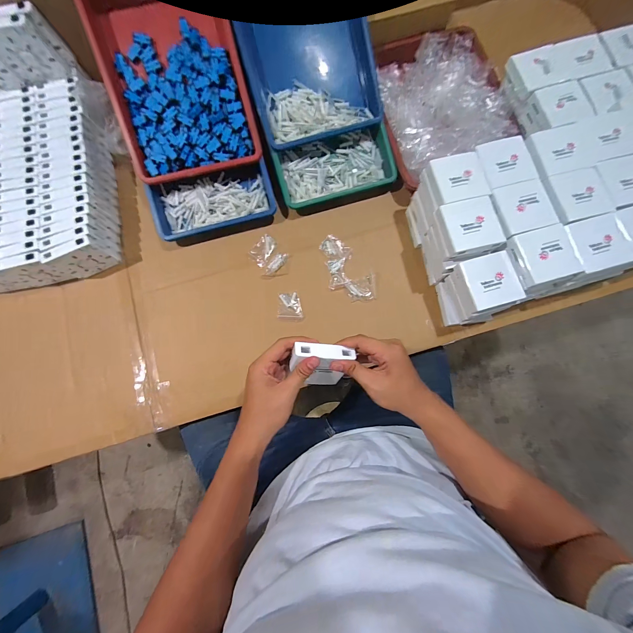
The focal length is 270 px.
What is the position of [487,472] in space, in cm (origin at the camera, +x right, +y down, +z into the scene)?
(21.5, 19.6, 34.1)

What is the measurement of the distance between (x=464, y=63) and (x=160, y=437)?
61.17 inches

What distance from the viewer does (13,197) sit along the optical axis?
496mm

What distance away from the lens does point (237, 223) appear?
0.57 meters

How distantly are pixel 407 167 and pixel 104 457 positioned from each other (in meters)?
1.52

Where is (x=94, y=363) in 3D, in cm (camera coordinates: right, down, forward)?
(-42.3, 8.9, 51.8)

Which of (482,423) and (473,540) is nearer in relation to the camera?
(473,540)

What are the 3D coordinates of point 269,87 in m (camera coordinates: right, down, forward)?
(-0.093, -0.451, 0.535)

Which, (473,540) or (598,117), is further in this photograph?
(598,117)

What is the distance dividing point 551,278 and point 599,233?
0.11m

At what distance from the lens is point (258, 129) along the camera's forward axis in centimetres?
52.3

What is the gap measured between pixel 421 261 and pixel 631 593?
1.584 feet

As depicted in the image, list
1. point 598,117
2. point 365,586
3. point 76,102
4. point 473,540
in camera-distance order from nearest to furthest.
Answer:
point 365,586
point 473,540
point 598,117
point 76,102

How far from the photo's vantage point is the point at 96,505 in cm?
110.7

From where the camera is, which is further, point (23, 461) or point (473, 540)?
point (23, 461)

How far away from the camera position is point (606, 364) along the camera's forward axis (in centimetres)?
118.6

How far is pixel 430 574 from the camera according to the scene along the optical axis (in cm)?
22.5

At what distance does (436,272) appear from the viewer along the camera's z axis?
520mm

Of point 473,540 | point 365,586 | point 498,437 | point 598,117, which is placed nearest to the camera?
point 365,586

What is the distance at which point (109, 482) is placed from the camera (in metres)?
1.13

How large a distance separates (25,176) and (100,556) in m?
1.38

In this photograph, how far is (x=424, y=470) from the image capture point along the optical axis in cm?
38.7

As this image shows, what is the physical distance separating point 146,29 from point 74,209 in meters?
0.37
